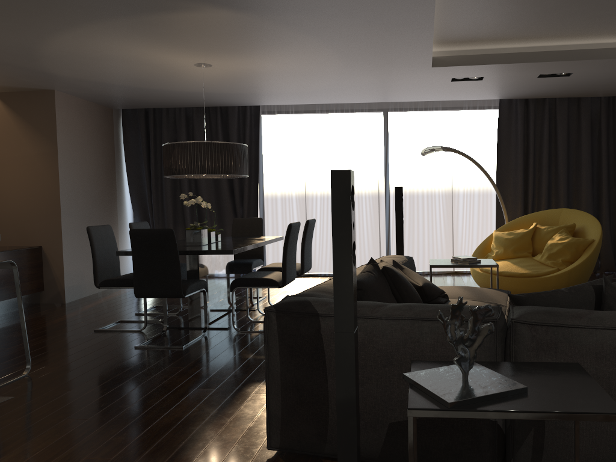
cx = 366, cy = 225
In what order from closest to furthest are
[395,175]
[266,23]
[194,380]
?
[194,380]
[266,23]
[395,175]

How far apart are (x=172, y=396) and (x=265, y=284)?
1568 millimetres

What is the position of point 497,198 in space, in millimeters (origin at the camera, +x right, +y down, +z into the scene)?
(1868, -382, 7512)

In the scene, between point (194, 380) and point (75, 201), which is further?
point (75, 201)

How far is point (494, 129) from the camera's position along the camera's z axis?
7.80 metres

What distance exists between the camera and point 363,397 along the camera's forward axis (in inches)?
87.5

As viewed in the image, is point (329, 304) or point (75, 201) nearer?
point (329, 304)

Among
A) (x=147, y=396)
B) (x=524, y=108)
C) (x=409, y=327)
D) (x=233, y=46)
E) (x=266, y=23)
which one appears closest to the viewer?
(x=409, y=327)

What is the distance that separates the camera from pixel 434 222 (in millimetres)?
7919

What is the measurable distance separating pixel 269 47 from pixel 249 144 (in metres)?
3.23

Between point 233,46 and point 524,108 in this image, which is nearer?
point 233,46

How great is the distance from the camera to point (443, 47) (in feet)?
17.7

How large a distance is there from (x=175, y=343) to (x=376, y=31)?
9.95ft

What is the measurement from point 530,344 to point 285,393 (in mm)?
1079

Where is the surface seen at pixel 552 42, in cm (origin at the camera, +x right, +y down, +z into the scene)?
(187, -183, 529)

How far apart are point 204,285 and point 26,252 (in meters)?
2.81

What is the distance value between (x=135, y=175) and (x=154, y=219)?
2.43 feet

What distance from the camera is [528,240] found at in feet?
19.6

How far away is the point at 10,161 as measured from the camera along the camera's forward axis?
20.5ft

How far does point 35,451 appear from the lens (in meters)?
2.51

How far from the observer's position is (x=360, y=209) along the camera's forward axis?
7914mm

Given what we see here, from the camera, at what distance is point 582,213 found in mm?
5924

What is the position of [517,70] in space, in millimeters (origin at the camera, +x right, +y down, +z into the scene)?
(1615, -1658, 5637)
